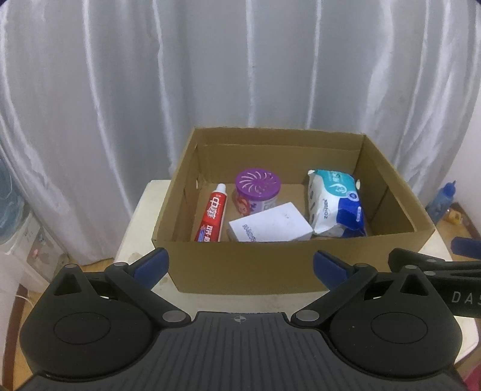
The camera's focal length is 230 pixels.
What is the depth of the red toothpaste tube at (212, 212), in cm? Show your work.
Actual span ≈ 2.8 cm
Opposite edges: (205, 210), (223, 217)
Span in the image = √((223 − 205)² + (217 − 210)²) = 19 px
Distance = focal length × actual span ÷ span in the image = 230 × 2.8 ÷ 19 = 33.9 cm
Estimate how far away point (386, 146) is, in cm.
54.1
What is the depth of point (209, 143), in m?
0.394
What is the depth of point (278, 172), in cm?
41.7
